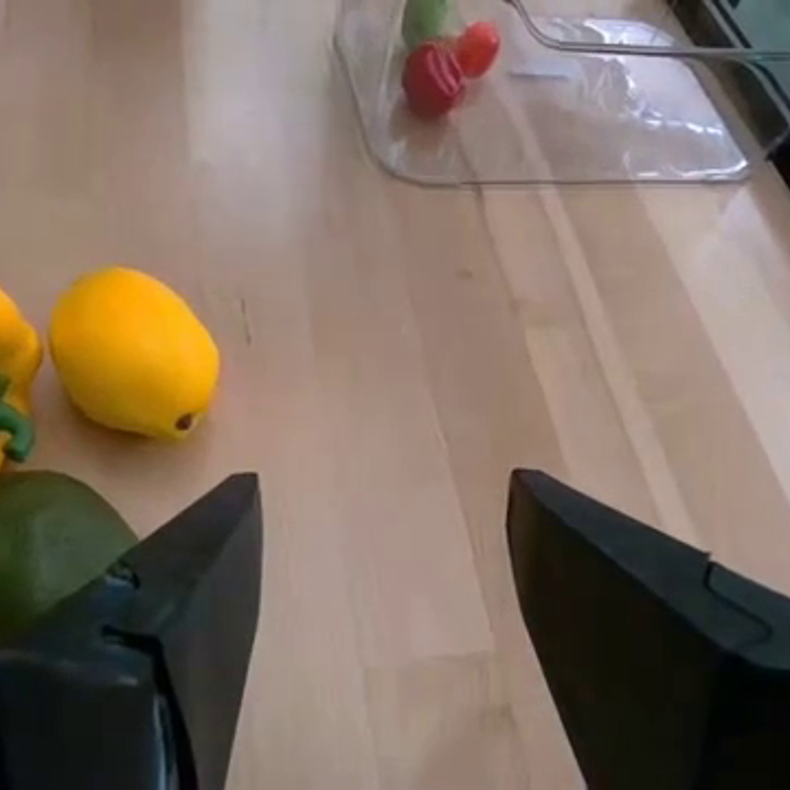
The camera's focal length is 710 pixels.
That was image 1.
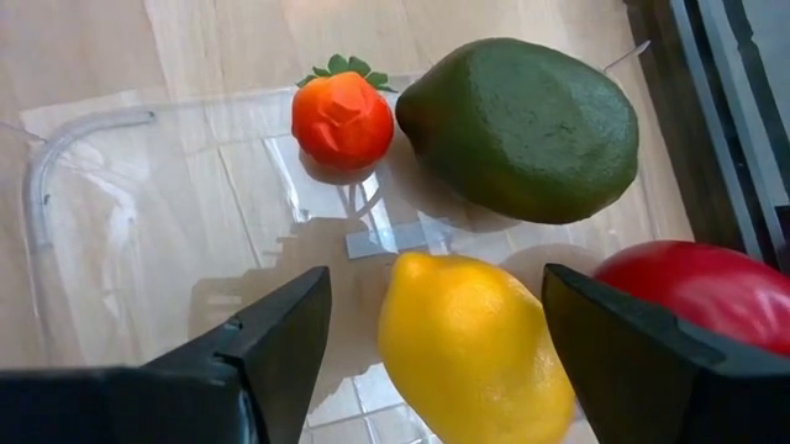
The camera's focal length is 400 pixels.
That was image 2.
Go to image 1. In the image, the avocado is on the left.
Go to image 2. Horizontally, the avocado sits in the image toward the right.
